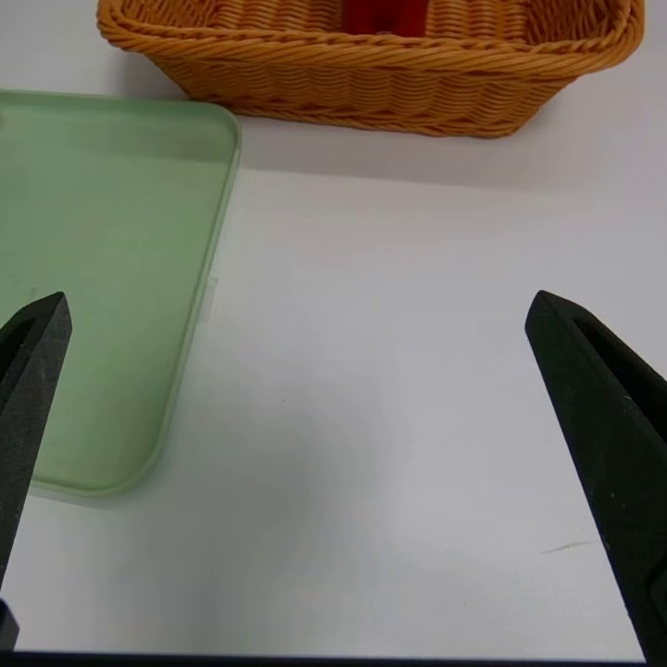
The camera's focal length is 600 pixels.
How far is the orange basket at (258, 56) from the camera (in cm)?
33.3
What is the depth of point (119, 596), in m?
0.286
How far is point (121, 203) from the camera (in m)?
0.391
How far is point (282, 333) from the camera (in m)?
0.339
